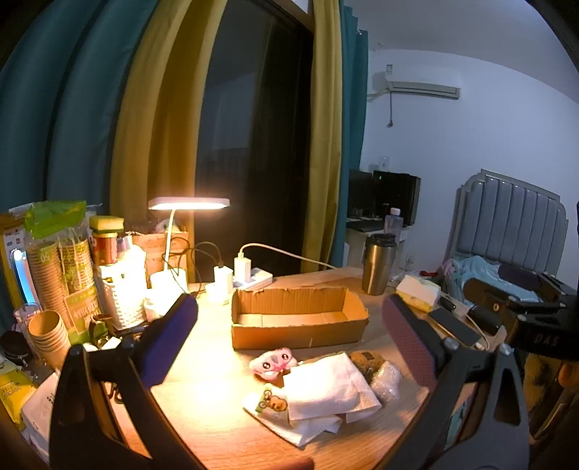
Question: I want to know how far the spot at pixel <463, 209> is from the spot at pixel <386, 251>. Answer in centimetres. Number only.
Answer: 179.5

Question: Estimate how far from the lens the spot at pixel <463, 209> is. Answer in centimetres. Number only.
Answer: 161.6

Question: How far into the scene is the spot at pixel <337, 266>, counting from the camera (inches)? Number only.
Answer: 54.0

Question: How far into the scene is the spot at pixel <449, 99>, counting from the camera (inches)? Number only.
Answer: 58.3

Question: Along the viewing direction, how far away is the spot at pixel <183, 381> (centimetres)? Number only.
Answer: 26.6

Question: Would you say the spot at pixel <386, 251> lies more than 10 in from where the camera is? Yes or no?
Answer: yes

